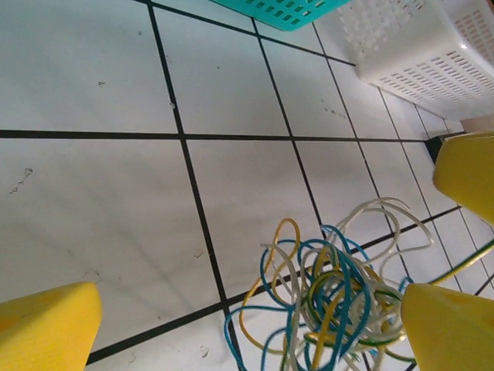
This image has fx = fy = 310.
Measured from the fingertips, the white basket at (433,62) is 33.2 centimetres away.
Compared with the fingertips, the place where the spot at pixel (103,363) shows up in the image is lower.
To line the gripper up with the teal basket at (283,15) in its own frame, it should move 3.0 centimetres right and 8.9 centimetres up.
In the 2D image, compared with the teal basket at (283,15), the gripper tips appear lower.
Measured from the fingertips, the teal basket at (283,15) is 25.3 centimetres away.
